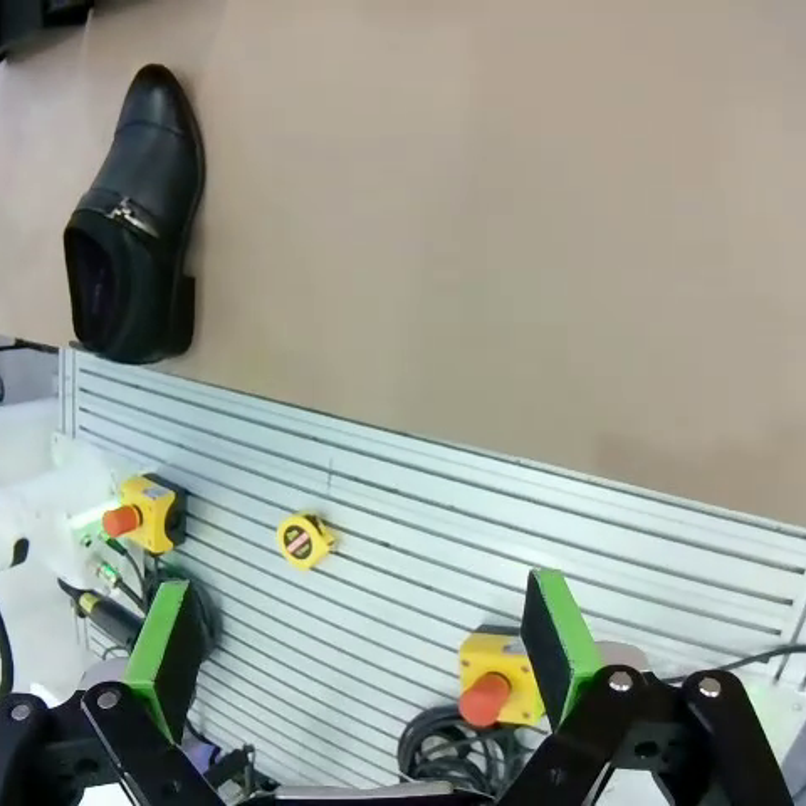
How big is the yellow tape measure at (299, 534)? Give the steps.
True span ~ 5.5 cm
Endpoints: (289, 519), (318, 560)
Span in the image = sqrt((318 - 289)**2 + (560 - 519)**2) = 50 px
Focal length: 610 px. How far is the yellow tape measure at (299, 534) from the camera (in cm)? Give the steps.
Distance from the camera = focal length * true span / span in the image = 610 * 5.5 / 50 = 67.1 cm
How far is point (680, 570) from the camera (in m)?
0.46
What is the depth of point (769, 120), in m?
0.27
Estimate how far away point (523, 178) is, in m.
0.35
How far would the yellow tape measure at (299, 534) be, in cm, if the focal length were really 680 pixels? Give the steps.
Distance from the camera = focal length * true span / span in the image = 680 * 5.5 / 50 = 74.8 cm
